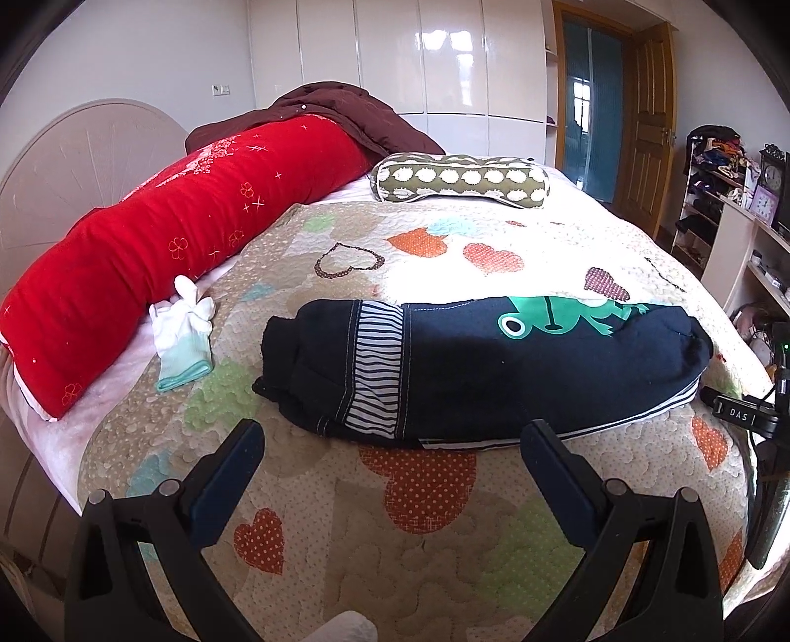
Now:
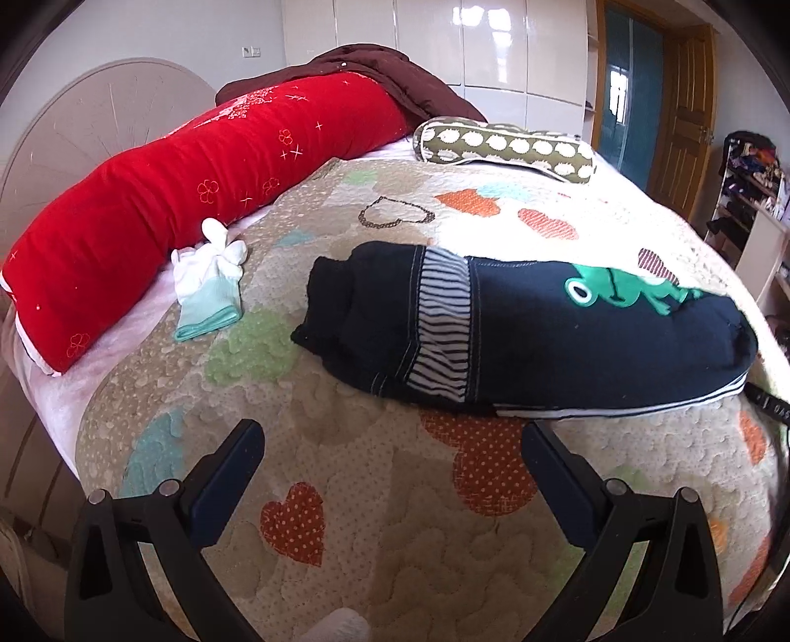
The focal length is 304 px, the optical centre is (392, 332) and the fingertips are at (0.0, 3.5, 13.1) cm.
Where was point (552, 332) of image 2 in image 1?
[482, 368]
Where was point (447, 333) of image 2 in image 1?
[380, 379]
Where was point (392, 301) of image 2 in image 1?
[332, 354]
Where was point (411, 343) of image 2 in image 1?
[347, 390]
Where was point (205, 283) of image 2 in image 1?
[180, 338]
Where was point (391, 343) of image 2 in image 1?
[332, 391]
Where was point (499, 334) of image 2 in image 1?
[429, 375]
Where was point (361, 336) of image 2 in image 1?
[306, 386]
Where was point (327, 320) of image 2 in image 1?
[279, 373]
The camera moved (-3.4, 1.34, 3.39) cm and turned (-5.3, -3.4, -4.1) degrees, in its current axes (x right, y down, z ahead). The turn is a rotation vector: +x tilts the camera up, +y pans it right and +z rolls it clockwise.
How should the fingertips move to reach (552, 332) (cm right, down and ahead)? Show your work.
Same point in image 1: (482, 368)
Lens distortion: too large to triangulate
Depth ≈ 19.8 cm
Right of the camera ≈ 11.6 cm
Down from the camera ≈ 0.0 cm
From the fingertips = (right, down, depth) − fingertips = (11.6, 0.0, 19.8) − (0.0, 3.5, 13.1) = (11.6, -3.5, 6.7) cm
Is that point where the fingertips would close? no
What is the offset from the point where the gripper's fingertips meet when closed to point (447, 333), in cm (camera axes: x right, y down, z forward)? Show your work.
Same point in image 1: (380, 379)
Lens distortion: small
Corrected for the turn = (380, 379) rotated by (5.3, 3.4, 4.1) degrees = (396, 350)
Shift in x = 396 − 447 = -51 px
Pixels from centre = 396 − 392 = 4 px
Depth = (focal length × move right − pixels from centre × move ahead) ÷ shift = (304 × (-3.4) − 4 × 3.39) ÷ (-51) = (-1033.6 − 13.56) ÷ (-51) = -1047.16 ÷ (-51) = 20.5 cm
Right of the camera = (x − centre x) × depth ÷ focal length = (447 − 392) × 20.5 ÷ 304 = 3.7 cm
Down from the camera = (y − centre y) × depth ÷ focal length = (333 − 332) × 20.5 ÷ 304 = 0.1 cm
From the fingertips = (right, down, depth) − fingertips = (3.7, 0.1, 20.5) − (0.0, 3.5, 13.1) = (3.7, -3.4, 7.4) cm
Is that point where the fingertips would close? no
